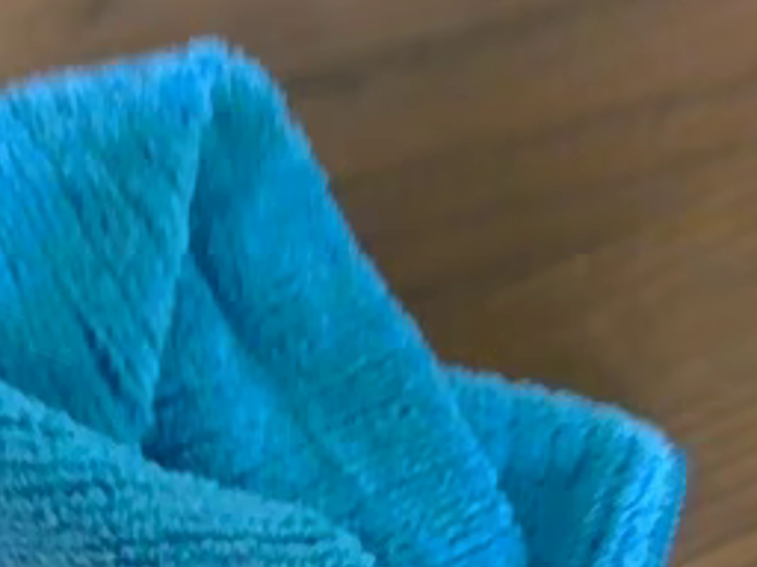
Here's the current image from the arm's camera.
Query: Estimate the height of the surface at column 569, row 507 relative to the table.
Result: 0.020 m
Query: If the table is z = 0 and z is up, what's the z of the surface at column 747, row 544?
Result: 0.000 m
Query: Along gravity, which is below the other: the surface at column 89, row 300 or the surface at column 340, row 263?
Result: the surface at column 340, row 263
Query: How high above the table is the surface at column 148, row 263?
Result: 0.050 m
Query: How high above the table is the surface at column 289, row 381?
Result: 0.024 m
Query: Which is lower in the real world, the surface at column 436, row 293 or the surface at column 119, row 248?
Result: the surface at column 436, row 293
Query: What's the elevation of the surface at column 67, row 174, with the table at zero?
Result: 0.053 m
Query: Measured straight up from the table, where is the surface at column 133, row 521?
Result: 0.065 m
